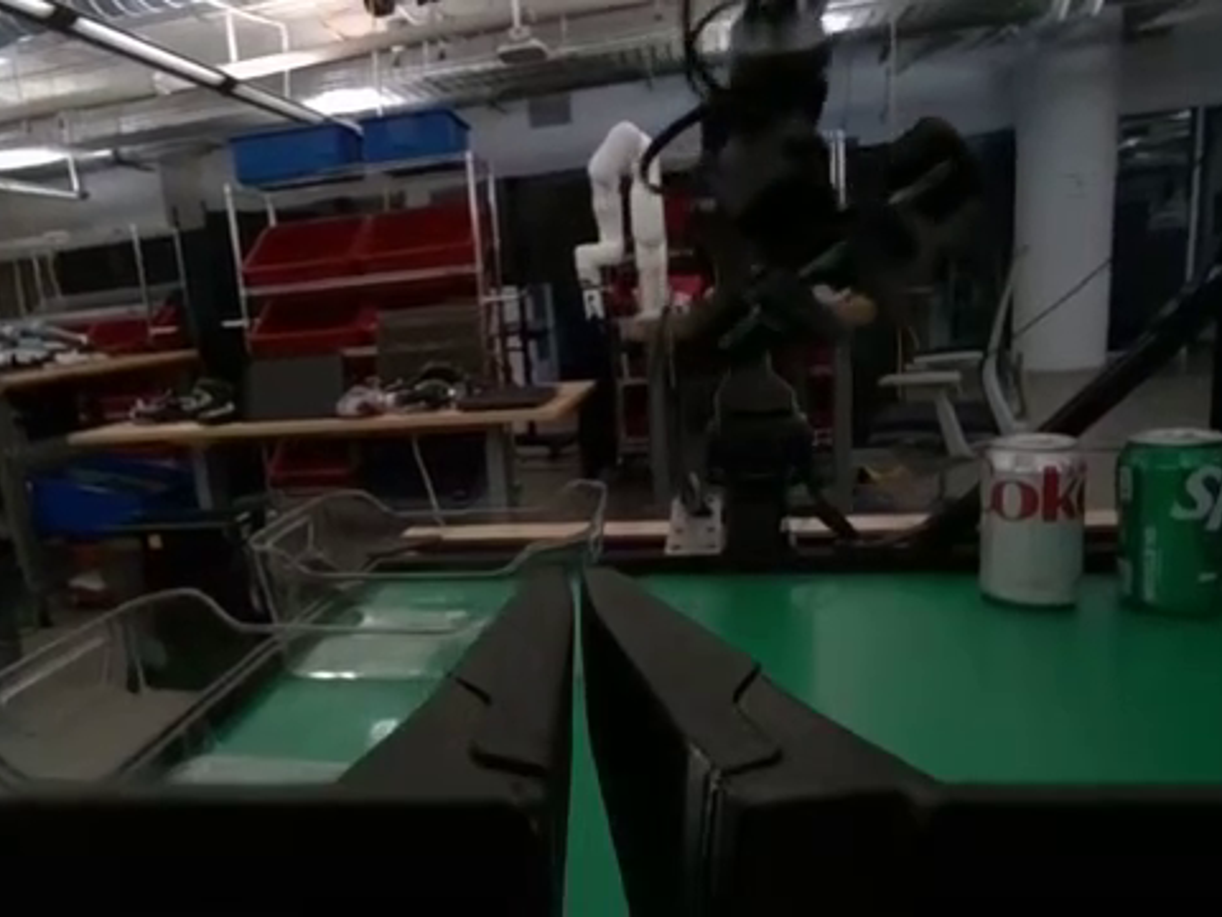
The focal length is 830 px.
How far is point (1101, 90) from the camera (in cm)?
370.4
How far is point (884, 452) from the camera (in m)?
3.293
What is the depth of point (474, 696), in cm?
7.0
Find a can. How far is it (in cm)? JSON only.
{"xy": [1032, 531], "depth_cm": 59.5}
